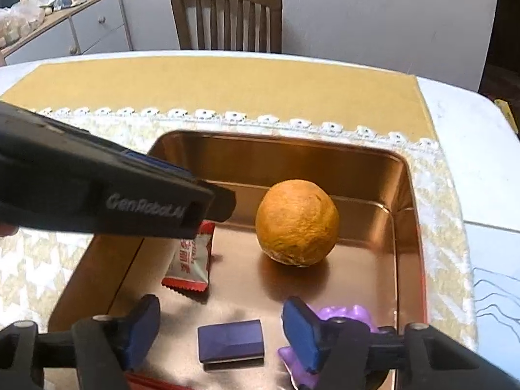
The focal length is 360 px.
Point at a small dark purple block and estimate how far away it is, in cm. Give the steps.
Pixel: (230, 343)
Edge pixels: (198, 345), (263, 338)
Size in pixels = √((263 - 198)² + (345 - 338)²) = 65 px
Actual size ≈ 3.6 cm
Distance = focal length · actual size / size in pixels = 360 · 3.6 / 65 = 19.9 cm
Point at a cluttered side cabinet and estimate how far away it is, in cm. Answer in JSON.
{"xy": [51, 8], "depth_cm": 93.1}
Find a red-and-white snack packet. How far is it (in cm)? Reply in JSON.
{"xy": [190, 264], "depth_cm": 23.2}
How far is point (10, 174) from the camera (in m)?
0.072
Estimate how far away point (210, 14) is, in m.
1.065
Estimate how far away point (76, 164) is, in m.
0.083
